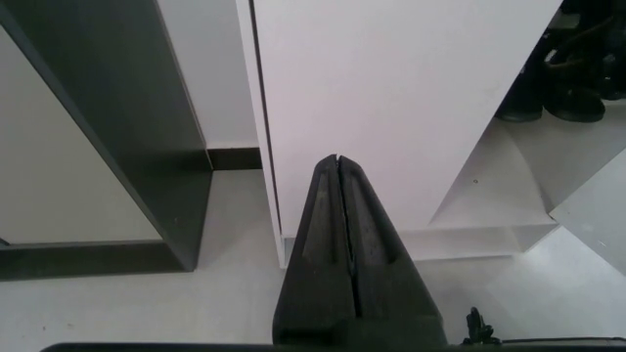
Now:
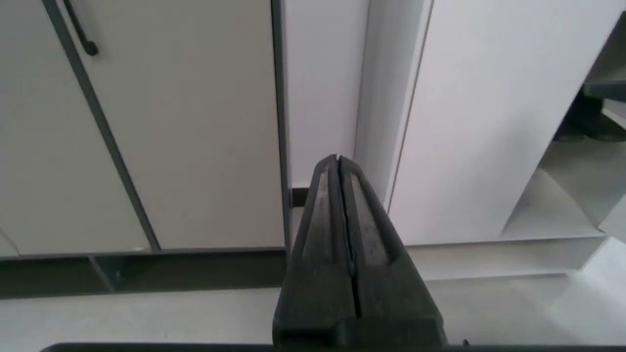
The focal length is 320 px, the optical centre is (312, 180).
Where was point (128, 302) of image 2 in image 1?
[5, 290]
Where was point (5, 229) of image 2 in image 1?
out of view
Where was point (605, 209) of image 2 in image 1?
[562, 195]
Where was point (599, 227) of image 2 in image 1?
[550, 214]
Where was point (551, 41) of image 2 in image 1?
out of view
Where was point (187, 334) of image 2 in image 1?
[67, 328]
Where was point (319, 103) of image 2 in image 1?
[214, 47]
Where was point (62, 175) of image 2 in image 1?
out of view
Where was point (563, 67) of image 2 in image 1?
[504, 21]
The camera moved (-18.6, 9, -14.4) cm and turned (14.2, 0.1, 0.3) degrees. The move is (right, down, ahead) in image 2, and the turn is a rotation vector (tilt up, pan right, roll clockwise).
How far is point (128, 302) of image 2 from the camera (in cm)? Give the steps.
Match in image 1: (5, 290)
Lens distortion: small
With the camera's turn undone = (5, 290) rotated by (-14.2, -0.1, -0.3) degrees = (-35, 391)
Disparity in x = -35 - 128 = -163 px
Pixels from centre = -35 - 312 = -347 px
Depth = (focal length × move right - pixels from centre × move ahead) / disparity = (320 × (-18.6) - (-347) × (-14.4)) / (-163) = (-5952 - 4996.8) / (-163) = -10948.8 / (-163) = 67.2 cm
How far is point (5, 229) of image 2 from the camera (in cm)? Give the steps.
Match in image 1: out of view, so can't triangulate
Depth ≈ 53.5 cm
